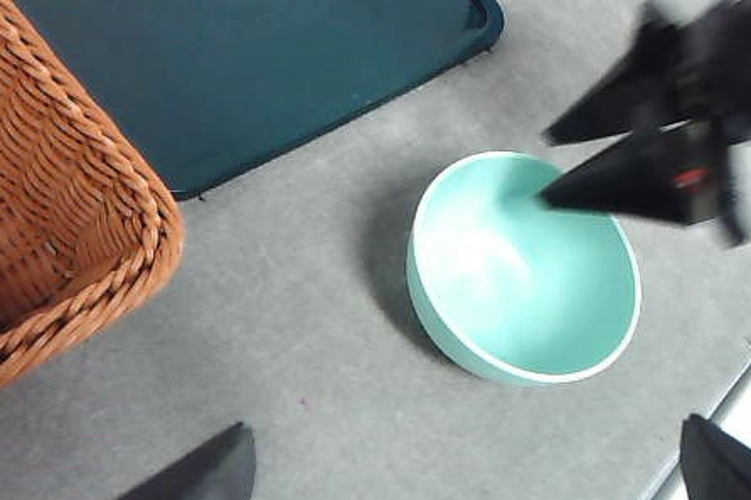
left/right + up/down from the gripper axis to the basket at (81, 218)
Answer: Left by 15.8 cm, then down by 2.3 cm
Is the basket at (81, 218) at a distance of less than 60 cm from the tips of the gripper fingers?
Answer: Yes
